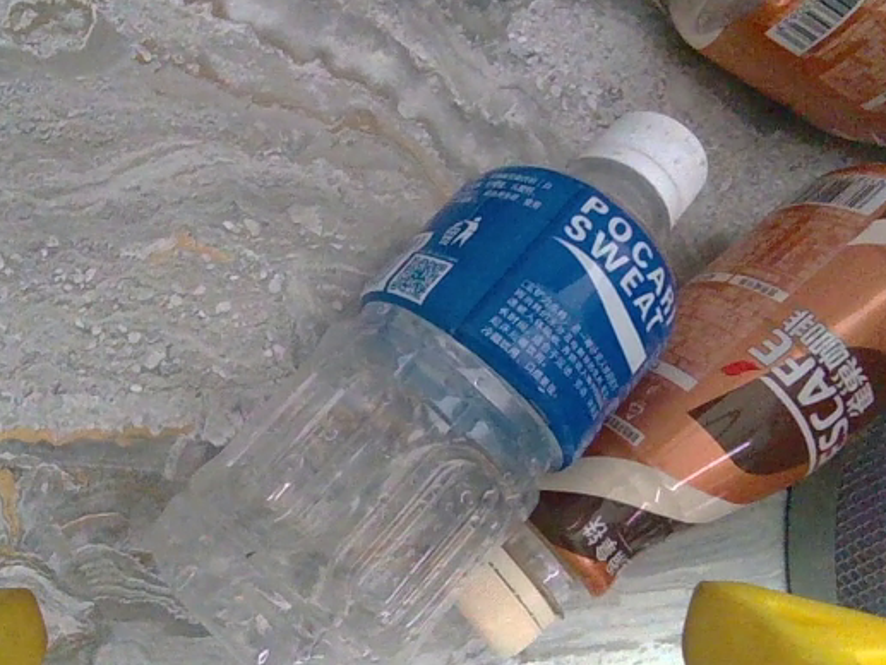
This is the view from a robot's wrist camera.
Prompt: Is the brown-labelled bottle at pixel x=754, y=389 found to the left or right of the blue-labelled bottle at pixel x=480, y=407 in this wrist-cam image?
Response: right

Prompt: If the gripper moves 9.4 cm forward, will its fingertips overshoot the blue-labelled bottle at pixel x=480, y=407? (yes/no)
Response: yes

